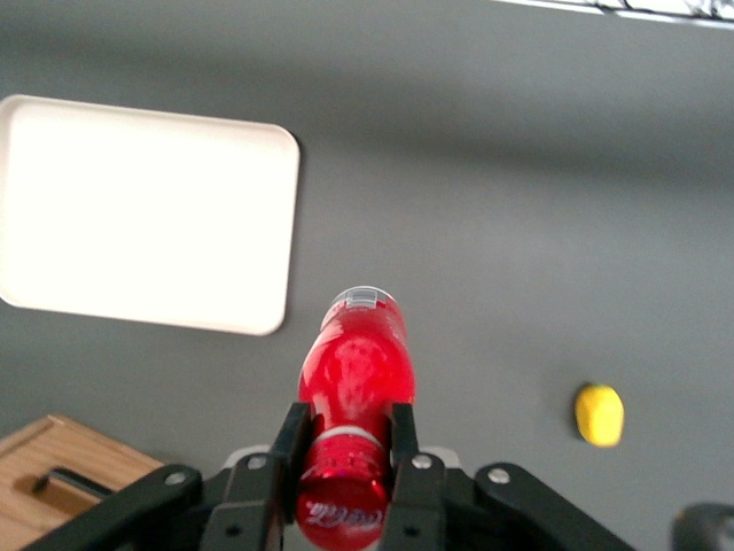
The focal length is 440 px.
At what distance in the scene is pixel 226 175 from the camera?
55.6cm

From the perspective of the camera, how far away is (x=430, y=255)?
1.894 feet

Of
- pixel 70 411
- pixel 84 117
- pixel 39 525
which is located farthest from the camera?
pixel 70 411

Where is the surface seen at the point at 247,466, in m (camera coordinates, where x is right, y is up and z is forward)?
(-0.030, -0.046, 0.106)

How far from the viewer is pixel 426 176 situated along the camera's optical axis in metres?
0.56

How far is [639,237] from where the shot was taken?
58.1cm

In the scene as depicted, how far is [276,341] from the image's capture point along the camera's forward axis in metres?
0.59

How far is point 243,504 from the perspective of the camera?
9.0 cm

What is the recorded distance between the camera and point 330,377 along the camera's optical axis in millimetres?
149

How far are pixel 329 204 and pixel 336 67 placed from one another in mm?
169

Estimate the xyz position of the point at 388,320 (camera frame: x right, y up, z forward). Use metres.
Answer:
(0.007, -0.019, 0.192)

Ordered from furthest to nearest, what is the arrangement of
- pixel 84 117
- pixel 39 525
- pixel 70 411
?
pixel 70 411, pixel 84 117, pixel 39 525

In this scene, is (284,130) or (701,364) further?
(701,364)

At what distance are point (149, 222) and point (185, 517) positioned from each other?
0.54 m

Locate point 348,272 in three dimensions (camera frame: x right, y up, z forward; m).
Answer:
(-0.031, 0.005, 0.578)

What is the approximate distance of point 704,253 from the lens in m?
0.59

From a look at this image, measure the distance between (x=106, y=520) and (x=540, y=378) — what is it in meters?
0.59

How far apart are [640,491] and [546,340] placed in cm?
27.0

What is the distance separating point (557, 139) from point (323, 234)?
12.76 inches

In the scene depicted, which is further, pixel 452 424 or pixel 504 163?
pixel 452 424

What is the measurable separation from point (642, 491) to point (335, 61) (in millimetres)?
725

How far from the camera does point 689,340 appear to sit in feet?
1.97
